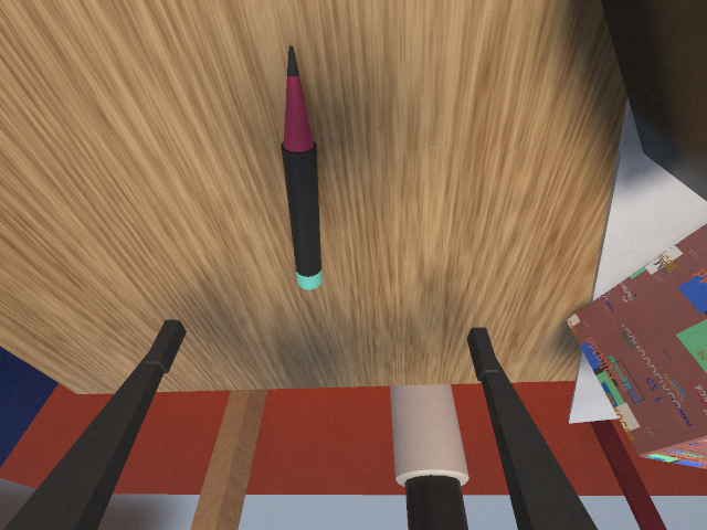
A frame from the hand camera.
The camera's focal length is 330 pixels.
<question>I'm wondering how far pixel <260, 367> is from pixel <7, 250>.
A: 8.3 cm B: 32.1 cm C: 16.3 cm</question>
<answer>C</answer>
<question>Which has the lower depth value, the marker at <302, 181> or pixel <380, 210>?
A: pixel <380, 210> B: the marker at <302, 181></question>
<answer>B</answer>
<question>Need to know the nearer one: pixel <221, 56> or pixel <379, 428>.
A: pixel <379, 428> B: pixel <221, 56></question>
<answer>B</answer>
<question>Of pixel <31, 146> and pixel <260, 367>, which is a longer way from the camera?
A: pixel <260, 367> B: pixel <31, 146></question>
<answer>A</answer>
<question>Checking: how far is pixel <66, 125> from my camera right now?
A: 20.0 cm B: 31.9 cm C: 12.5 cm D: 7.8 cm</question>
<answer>C</answer>
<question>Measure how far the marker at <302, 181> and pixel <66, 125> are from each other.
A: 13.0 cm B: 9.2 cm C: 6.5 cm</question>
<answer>B</answer>
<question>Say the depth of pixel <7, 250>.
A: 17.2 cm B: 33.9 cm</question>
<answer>A</answer>
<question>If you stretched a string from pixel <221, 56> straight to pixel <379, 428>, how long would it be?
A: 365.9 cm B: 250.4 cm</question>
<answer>B</answer>
